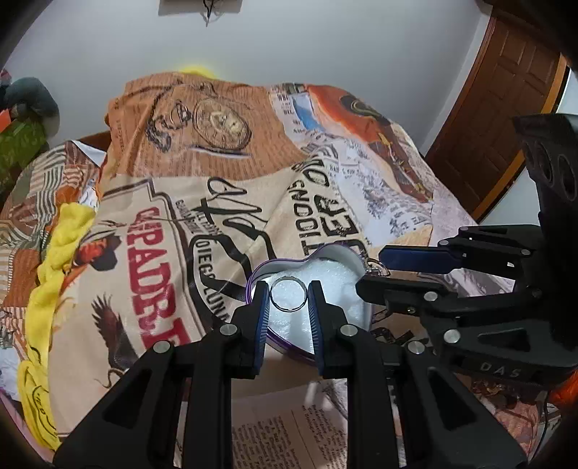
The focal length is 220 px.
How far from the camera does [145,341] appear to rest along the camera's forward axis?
4.75 inches

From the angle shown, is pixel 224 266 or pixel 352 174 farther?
pixel 352 174

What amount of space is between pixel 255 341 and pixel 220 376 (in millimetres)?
23

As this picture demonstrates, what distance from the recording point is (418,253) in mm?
127

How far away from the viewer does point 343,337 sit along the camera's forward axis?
75 millimetres

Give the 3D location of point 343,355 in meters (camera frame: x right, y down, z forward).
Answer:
(0.019, 0.044, 0.070)

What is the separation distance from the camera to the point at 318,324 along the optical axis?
8.8 cm

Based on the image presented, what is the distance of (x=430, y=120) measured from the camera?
1.58 metres

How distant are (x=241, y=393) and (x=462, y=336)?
0.15 metres

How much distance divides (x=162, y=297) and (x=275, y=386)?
10.9cm

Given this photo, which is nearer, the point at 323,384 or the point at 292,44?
the point at 323,384

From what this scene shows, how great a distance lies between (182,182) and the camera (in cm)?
30.8

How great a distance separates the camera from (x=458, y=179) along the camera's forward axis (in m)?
1.48

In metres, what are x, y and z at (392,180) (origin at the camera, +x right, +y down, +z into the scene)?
(0.184, -0.093, 0.361)

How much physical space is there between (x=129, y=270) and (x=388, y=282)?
18.8 cm

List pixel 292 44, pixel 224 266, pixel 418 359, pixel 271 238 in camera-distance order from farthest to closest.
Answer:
pixel 292 44
pixel 271 238
pixel 224 266
pixel 418 359

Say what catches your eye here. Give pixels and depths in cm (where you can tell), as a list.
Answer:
- plain ring (289, 293)
- heart box (356, 261): 18.0 cm

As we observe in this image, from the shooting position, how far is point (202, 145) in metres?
0.34
